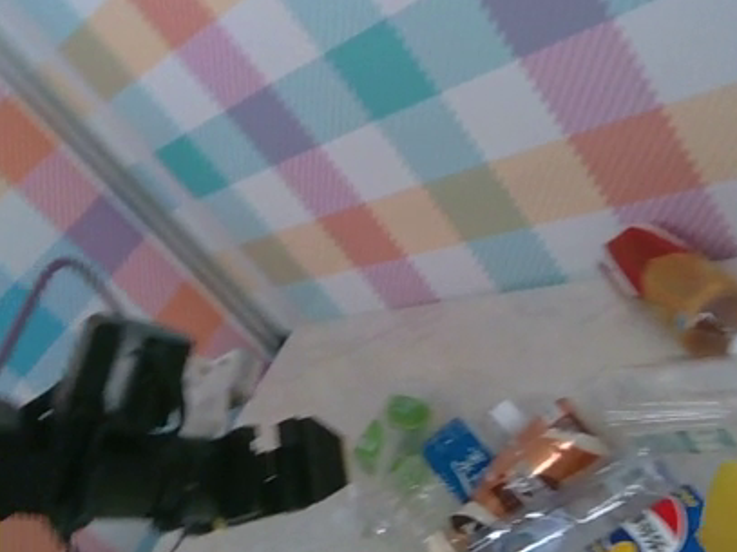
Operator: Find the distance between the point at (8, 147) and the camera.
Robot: 887 mm
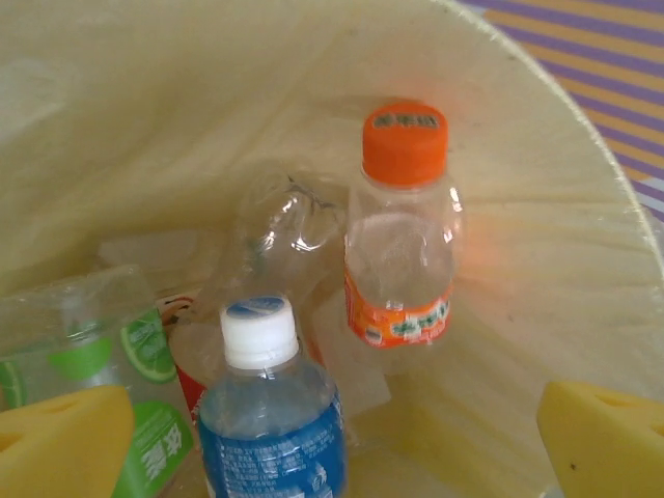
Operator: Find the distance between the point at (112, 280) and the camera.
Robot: 194 mm
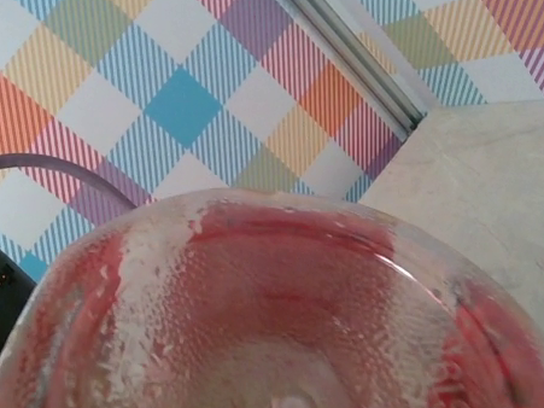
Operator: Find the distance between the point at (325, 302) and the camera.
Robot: 72 mm
